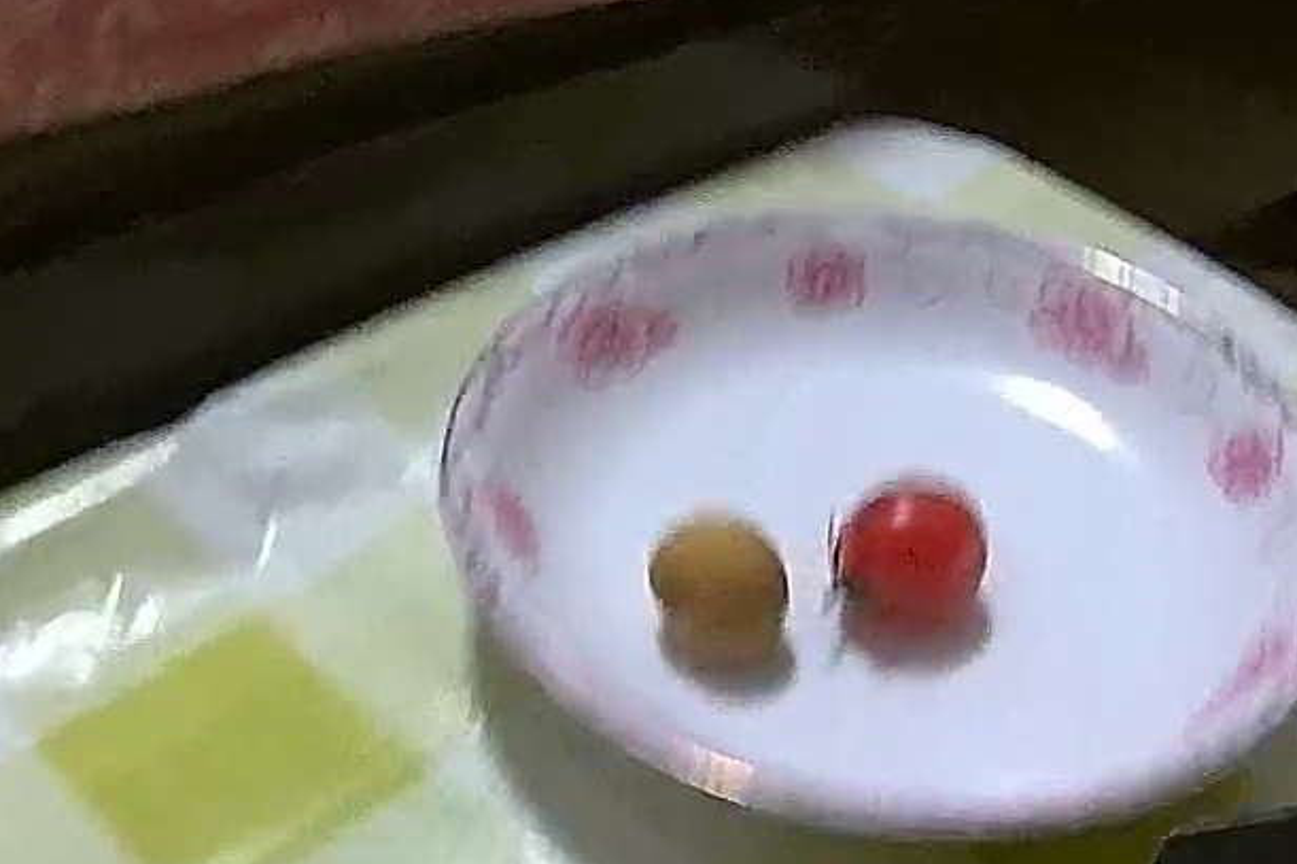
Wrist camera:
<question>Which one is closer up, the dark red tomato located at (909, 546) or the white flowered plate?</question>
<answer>dark red tomato</answer>
